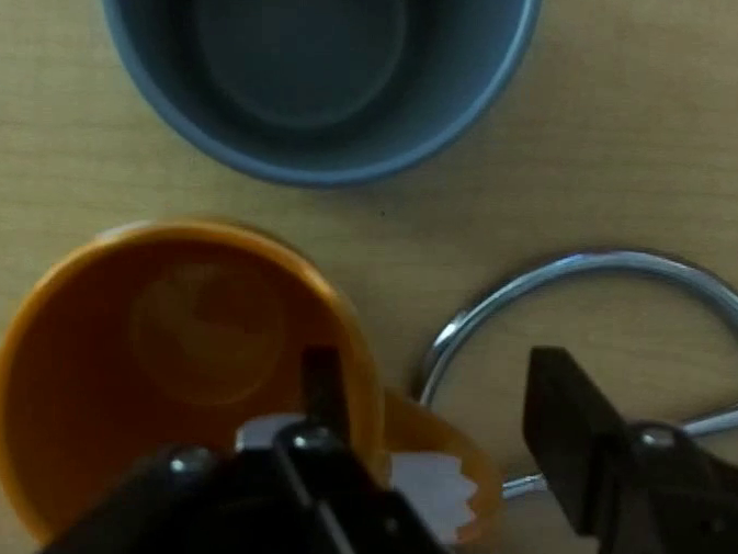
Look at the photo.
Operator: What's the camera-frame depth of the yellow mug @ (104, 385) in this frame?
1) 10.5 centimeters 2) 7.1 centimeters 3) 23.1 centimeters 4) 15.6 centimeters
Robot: 3
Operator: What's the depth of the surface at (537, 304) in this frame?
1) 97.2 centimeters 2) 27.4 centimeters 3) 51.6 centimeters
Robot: 2
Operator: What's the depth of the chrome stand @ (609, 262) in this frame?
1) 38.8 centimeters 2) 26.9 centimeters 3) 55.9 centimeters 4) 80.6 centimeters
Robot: 2
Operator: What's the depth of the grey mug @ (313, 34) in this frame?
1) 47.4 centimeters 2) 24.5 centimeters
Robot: 2
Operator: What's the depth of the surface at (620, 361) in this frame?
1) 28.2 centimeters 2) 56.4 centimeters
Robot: 1
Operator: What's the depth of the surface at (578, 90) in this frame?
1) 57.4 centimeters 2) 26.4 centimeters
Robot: 2
